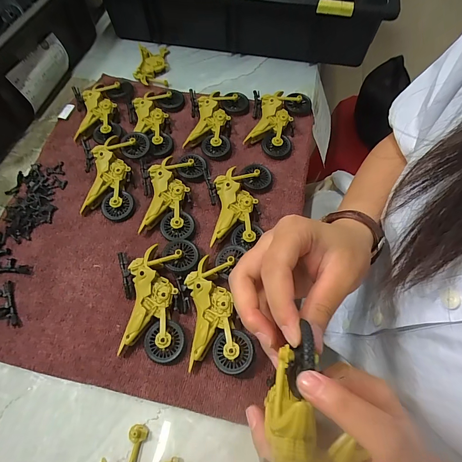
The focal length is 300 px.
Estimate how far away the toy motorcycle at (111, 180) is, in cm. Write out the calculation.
Opposite edges: (134, 132), (115, 221)
Actual size ~ 10.9 cm
Size in pixels = sqrt((134 - 115)**2 + (221 - 132)**2) = 91 px
Depth = focal length * actual size / size in pixels = 300 * 10.9 / 91 = 35.9 cm
